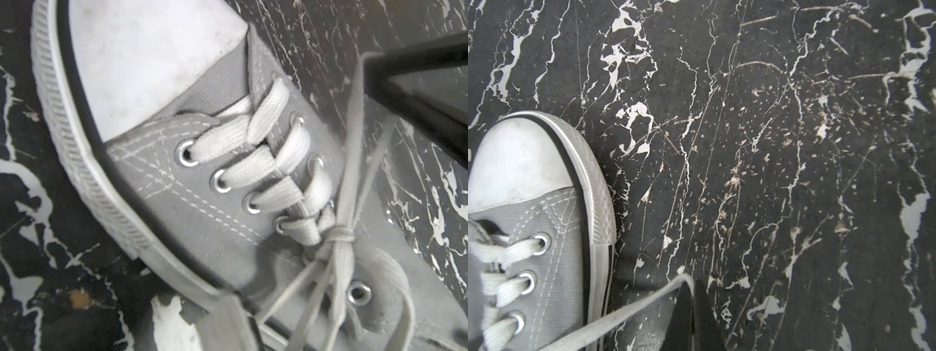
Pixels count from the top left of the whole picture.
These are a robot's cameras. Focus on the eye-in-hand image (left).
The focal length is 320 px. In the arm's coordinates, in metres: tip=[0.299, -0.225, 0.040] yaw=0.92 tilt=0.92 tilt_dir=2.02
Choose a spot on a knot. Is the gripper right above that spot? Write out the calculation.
Knot: at (340, 238)
Where the gripper would land: (191, 318)
Error right in the image: about 0.046 m
Error up in the image: about 0.027 m
Image right, in the arm's axes = (cos(yaw), sin(yaw)) = (cos(0.92), sin(0.92)) = (0.606, 0.796)
Image up, in the arm's axes = (-sin(yaw), cos(yaw)) = (-0.796, 0.606)
Move = error right * image right + error up * image up = 0.046 * (0.606, 0.796) + 0.027 * (-0.796, 0.606) = (0.006, 0.053) m
New position = tip + move = (0.299, -0.225) + (0.006, 0.053) = (0.305, -0.172) m
Length of the move = sqrt(0.006^2 + 0.053^2) = 0.053 m
Lined up (within 0.02 m)? 0.053 >= 0.02, so no
